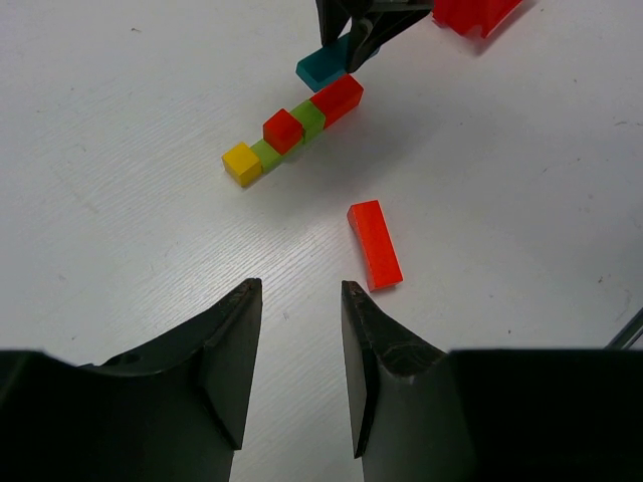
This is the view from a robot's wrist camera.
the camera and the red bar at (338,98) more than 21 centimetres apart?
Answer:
yes
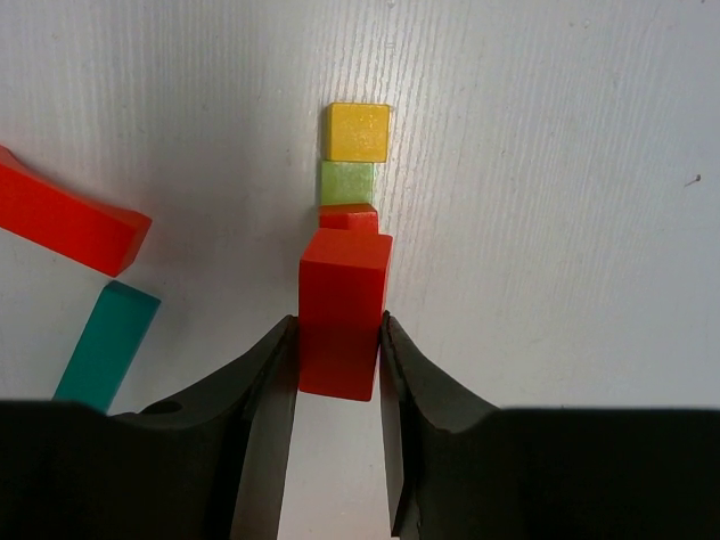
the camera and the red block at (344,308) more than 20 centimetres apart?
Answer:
no
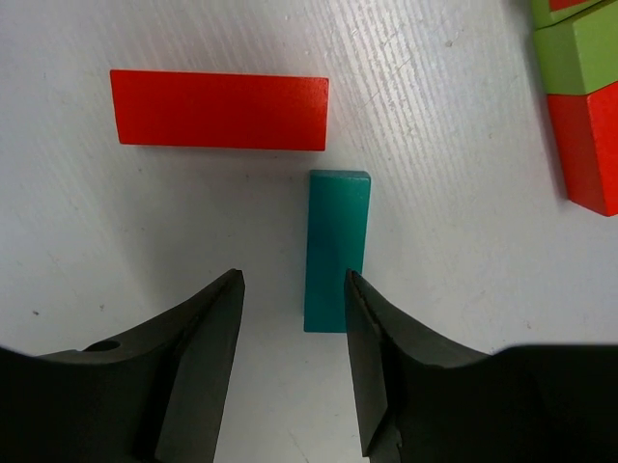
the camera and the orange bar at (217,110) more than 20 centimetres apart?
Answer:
no
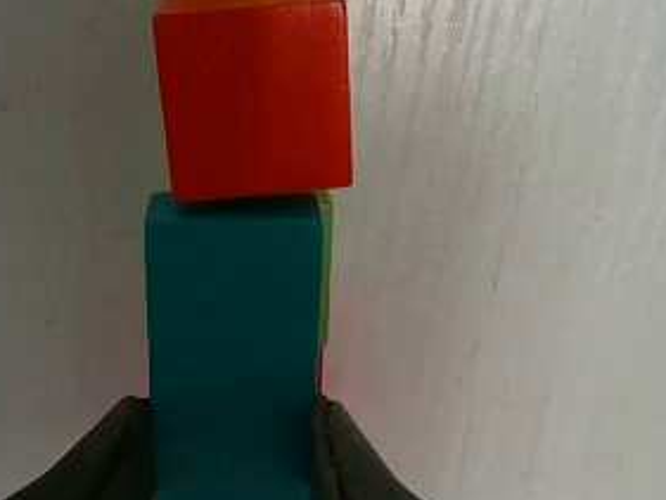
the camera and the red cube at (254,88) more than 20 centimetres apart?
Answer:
no
